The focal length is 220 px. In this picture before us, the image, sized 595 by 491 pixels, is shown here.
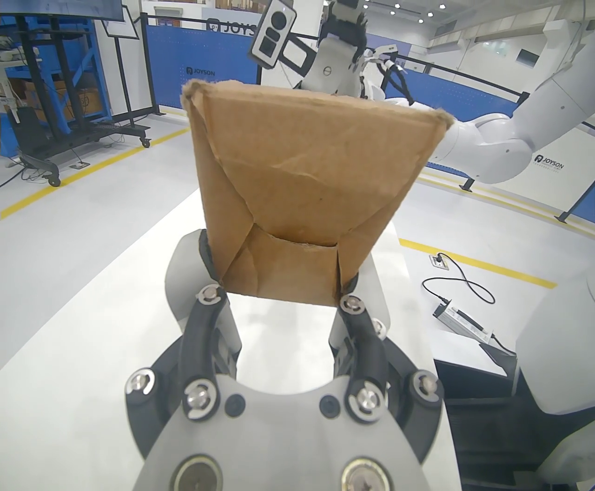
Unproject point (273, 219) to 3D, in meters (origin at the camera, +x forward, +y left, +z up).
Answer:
(0.083, 0.004, 0.011)

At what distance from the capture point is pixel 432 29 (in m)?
4.10

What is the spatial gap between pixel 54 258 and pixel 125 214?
0.46 meters

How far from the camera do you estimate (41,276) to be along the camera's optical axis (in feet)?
3.17

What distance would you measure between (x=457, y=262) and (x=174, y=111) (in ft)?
12.60

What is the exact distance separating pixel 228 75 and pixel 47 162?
2.14 metres

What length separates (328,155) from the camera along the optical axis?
0.214 ft

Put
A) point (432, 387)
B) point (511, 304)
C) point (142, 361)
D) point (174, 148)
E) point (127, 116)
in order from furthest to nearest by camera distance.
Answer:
point (127, 116), point (174, 148), point (511, 304), point (142, 361), point (432, 387)

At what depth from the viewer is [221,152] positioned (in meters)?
0.07

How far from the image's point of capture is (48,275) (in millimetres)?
978

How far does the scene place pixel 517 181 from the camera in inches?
106.13

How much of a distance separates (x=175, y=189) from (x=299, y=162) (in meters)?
1.90

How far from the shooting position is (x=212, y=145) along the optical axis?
0.07 meters

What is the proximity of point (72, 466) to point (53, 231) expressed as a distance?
1.51 metres

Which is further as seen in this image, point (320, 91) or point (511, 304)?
point (511, 304)

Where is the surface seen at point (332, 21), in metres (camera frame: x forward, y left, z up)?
(0.191, -0.044, 0.210)

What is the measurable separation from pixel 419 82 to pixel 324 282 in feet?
9.74

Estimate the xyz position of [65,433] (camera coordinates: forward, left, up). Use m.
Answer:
(0.211, 0.237, -0.199)

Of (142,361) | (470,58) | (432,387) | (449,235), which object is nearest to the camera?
(432,387)

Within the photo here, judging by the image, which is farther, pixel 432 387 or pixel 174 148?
pixel 174 148

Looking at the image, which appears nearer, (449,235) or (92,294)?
(92,294)

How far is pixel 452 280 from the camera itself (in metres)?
1.45

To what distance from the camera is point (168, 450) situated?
1.92 inches
